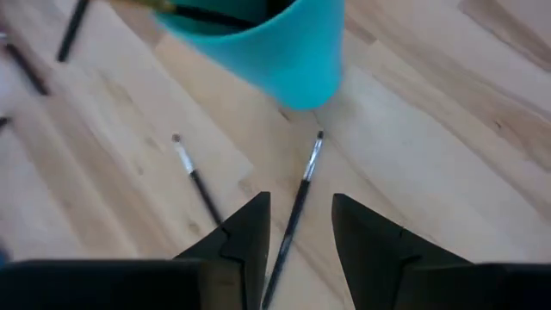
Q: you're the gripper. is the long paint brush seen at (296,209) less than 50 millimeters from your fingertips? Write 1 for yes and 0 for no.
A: 0
